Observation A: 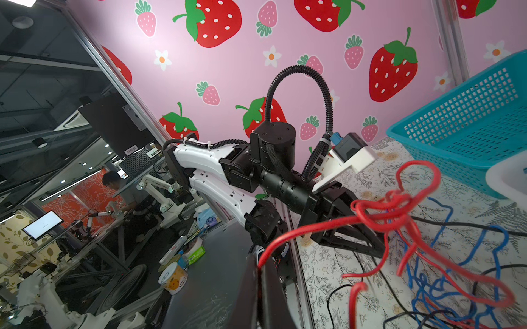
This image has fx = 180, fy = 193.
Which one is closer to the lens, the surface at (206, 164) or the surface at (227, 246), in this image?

The surface at (206, 164).

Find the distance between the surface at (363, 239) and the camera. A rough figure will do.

10 inches.

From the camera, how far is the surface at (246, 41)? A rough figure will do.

25 inches.

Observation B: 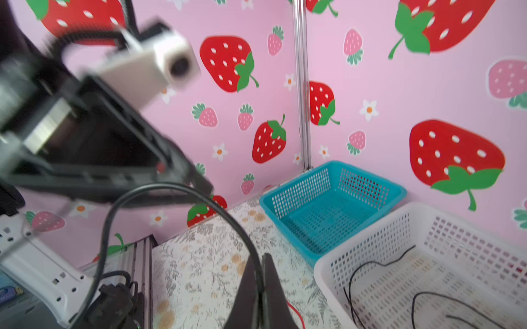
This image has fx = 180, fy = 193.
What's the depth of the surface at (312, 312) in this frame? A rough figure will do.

15 inches.

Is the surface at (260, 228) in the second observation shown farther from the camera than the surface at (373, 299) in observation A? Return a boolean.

True

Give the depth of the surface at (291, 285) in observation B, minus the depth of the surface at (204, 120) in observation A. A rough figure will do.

-11 inches.

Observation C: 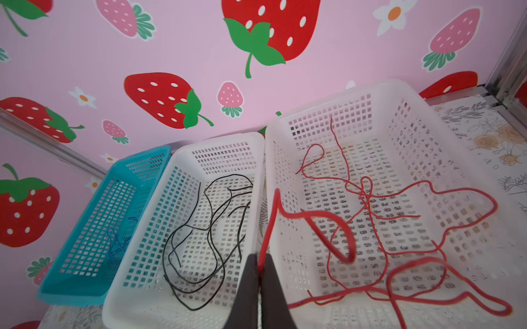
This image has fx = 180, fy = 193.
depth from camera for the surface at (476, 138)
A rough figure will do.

13 inches.

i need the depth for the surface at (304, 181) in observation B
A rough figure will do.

25 inches.

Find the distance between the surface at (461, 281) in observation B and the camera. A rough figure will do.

15 inches.

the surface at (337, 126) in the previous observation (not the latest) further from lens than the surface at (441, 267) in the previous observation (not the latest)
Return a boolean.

True

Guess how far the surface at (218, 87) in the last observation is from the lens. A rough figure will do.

17 inches.

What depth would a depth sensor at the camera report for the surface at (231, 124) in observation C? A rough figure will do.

21 inches.

